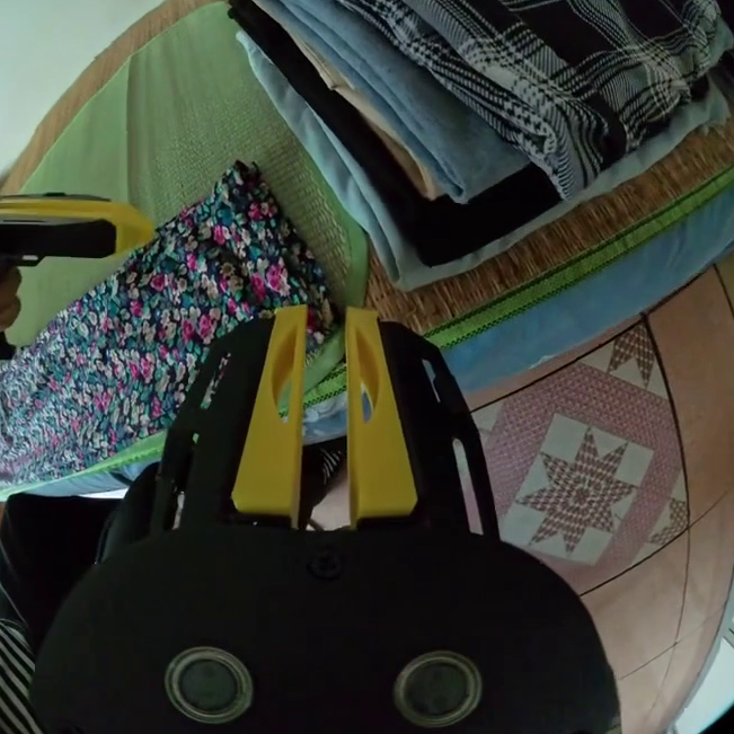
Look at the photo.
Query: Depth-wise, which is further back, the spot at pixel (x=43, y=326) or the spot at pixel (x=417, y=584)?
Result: The spot at pixel (x=43, y=326)
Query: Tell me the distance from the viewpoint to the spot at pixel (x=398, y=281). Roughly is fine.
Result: 160 mm
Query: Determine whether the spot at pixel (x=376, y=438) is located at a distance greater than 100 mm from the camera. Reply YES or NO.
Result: NO
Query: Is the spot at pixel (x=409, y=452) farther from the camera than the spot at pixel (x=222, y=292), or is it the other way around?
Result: The spot at pixel (x=222, y=292)
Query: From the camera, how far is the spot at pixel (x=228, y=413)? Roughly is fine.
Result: 74 mm
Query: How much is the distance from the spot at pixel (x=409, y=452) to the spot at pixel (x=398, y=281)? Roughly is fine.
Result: 108 mm
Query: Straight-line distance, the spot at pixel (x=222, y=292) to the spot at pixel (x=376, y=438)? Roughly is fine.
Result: 158 mm
